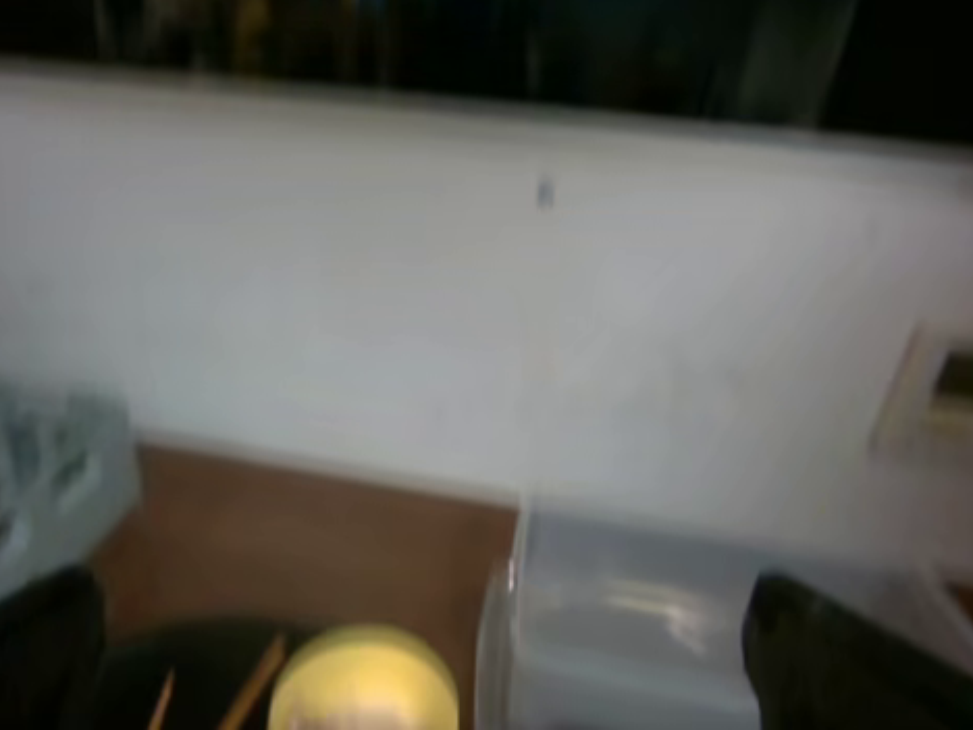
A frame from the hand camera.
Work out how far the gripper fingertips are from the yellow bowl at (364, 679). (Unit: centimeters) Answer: 42.6
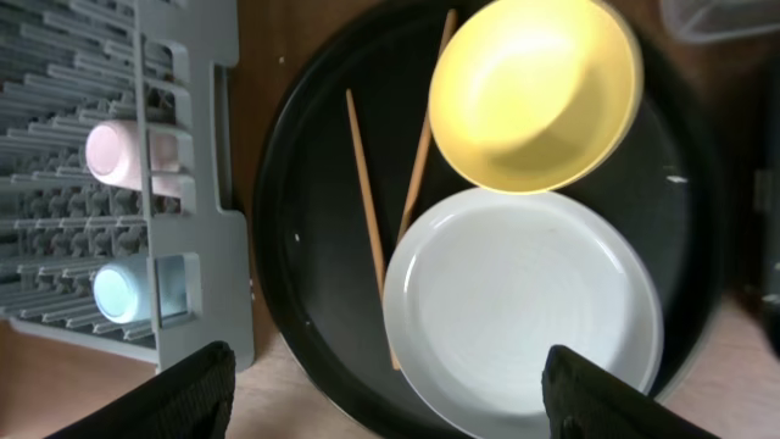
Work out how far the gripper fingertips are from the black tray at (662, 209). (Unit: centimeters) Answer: 23.3
